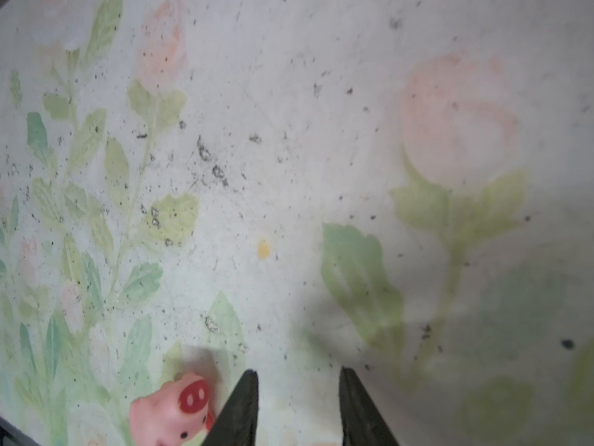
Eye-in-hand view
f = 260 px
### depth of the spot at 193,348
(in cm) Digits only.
14.5

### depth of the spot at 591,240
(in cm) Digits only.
7.4

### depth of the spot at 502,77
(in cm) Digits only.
8.4

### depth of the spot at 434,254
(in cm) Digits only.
9.2

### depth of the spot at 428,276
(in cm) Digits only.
9.2

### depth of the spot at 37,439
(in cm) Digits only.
23.9

